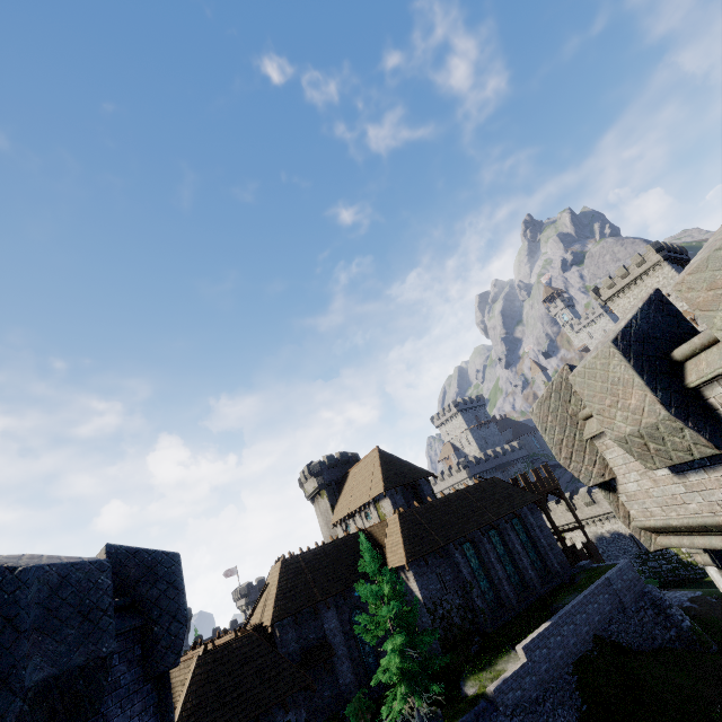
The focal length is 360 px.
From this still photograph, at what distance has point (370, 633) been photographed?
1931 centimetres

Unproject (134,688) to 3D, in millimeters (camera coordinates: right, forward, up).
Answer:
(-3561, 5684, -5160)

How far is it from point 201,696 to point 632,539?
50.2 metres

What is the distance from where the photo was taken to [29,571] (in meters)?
4.27

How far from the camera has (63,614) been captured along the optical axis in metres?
4.44

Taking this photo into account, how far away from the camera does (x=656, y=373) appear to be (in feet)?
15.9

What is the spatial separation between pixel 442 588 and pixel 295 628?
10.2 metres

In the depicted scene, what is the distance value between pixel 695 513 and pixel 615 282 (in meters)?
67.9

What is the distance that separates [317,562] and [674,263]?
6581cm

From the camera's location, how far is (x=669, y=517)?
589cm

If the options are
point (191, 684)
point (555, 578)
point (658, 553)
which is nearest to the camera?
point (191, 684)

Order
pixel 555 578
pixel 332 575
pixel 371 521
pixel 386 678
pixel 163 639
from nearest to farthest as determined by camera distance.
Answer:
pixel 163 639
pixel 386 678
pixel 332 575
pixel 555 578
pixel 371 521

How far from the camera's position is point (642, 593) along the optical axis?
2633 cm

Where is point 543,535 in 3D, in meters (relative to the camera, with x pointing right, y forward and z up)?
(15.91, 31.52, -15.22)

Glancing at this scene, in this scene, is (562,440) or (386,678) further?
(386,678)

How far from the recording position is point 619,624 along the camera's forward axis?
24.1 meters

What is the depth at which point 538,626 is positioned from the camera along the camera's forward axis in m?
24.1

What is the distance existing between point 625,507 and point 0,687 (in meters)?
9.34

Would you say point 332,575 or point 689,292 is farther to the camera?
point 332,575

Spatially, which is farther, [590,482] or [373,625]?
[373,625]

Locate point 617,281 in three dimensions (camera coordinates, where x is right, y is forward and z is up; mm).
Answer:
(42479, 59750, 13164)

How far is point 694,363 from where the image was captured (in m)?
4.62

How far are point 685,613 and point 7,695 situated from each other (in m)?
41.4
